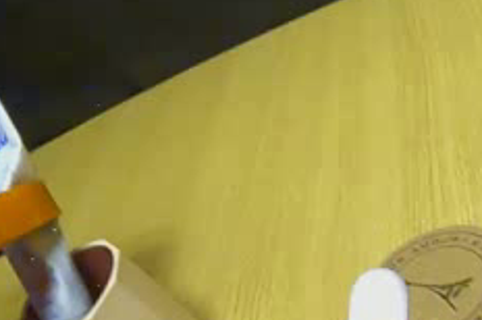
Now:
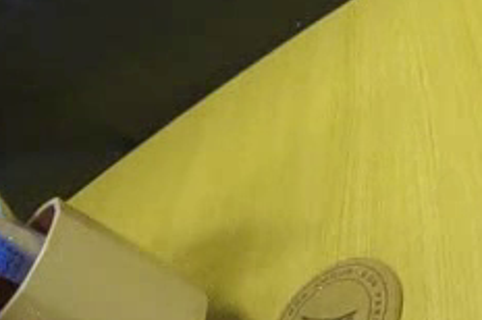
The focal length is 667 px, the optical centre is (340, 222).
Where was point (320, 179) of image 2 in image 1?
[403, 141]
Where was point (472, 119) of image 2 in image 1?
out of view
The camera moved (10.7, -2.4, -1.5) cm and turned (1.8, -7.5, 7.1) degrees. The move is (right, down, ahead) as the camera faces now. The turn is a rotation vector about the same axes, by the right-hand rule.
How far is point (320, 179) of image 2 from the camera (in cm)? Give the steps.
Same point in image 1: (403, 141)
Lens distortion: too large to triangulate
Estimated depth ≈ 45.7 cm
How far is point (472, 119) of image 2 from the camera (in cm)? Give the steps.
Same point in image 1: out of view, so can't triangulate
Estimated depth ≈ 38.9 cm
